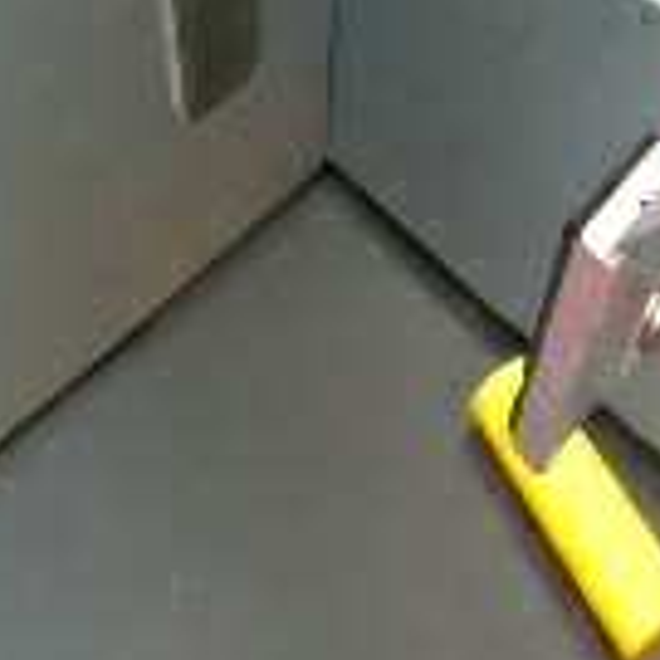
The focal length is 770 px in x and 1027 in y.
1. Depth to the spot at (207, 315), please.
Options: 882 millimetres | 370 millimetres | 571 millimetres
370 millimetres
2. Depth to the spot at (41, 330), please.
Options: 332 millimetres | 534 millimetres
332 millimetres
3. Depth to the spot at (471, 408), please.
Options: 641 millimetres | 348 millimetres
348 millimetres
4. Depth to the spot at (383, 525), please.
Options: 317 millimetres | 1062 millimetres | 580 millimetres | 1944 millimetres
317 millimetres
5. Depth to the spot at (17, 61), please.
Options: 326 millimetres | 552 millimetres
326 millimetres
